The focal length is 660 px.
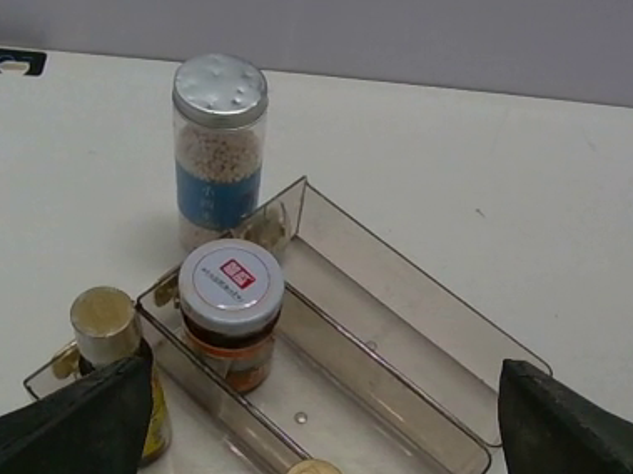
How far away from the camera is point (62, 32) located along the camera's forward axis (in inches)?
24.75

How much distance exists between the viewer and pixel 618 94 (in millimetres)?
707

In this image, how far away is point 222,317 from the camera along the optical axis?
1.208ft

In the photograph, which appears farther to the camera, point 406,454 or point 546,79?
point 546,79

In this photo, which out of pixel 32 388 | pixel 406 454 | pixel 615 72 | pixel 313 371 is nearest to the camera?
pixel 32 388

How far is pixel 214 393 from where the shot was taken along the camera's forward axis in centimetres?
40.1

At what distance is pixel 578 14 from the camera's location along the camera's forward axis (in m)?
0.632

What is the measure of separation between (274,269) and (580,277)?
0.299 m

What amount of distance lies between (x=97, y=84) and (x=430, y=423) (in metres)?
0.429

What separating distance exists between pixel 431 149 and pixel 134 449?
1.736ft

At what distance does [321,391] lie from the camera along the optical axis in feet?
1.489

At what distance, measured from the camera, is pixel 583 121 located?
2.270ft

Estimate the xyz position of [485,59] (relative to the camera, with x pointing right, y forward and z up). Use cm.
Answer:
(16.9, 66.7, 17.6)

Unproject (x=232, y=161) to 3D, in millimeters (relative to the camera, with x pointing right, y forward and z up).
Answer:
(-54, 435, 48)

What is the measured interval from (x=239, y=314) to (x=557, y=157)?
1.357 feet

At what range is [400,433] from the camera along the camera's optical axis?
1.448 feet

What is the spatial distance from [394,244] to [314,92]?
194mm

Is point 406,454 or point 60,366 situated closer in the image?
point 60,366

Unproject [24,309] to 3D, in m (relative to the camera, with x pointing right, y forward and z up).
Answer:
(-0.205, 0.466, -0.052)

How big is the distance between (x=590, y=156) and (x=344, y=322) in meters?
0.337

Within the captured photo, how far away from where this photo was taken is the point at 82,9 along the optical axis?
612 millimetres

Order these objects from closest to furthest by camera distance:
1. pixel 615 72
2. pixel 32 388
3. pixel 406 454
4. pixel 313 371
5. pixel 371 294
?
pixel 32 388
pixel 406 454
pixel 313 371
pixel 371 294
pixel 615 72

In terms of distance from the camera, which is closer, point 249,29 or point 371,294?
point 371,294
